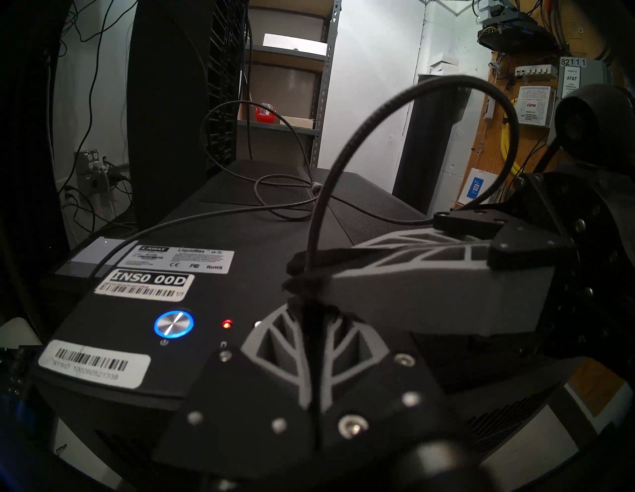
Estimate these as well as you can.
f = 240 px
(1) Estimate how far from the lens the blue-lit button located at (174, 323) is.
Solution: Seen from the camera, the blue-lit button located at (174, 323) lies at a depth of 105 millimetres.
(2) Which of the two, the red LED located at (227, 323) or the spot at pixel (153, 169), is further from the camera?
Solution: Checking the red LED located at (227, 323) against the spot at pixel (153, 169), the farther from the camera turns out to be the spot at pixel (153, 169).
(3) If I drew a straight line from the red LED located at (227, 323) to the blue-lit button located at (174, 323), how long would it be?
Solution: The straight-line distance between the red LED located at (227, 323) and the blue-lit button located at (174, 323) is 24 millimetres.
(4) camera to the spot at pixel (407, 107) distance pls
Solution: The spot at pixel (407, 107) is at a depth of 1579 millimetres.
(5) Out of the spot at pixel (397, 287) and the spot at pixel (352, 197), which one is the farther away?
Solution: Between the spot at pixel (397, 287) and the spot at pixel (352, 197), the greater distance from the camera belongs to the spot at pixel (352, 197).
